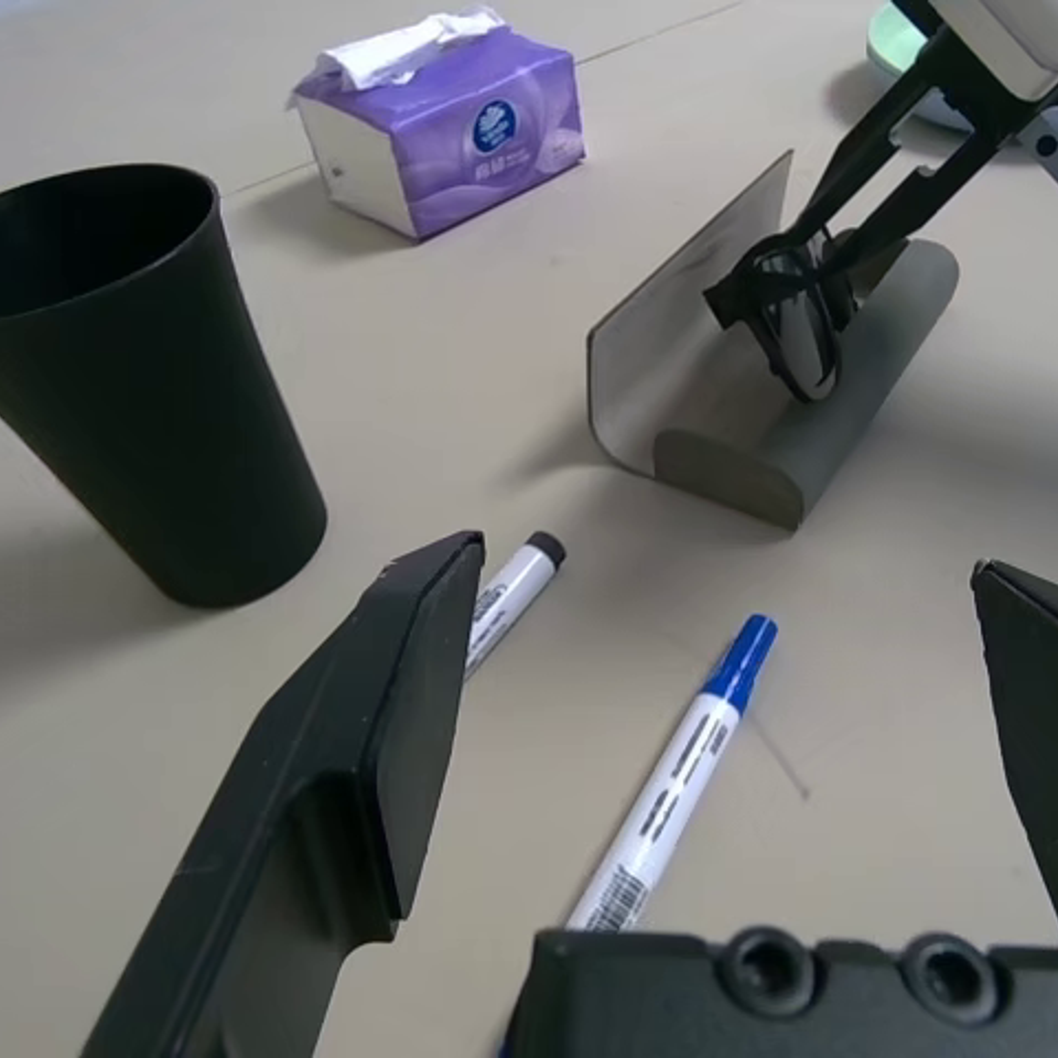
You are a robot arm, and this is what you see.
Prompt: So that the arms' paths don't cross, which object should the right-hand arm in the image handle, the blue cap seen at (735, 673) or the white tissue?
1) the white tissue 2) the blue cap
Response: 2

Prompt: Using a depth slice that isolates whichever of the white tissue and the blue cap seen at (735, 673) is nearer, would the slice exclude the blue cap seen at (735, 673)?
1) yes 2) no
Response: 2

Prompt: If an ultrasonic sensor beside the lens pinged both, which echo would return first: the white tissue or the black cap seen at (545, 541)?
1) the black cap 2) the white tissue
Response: 1

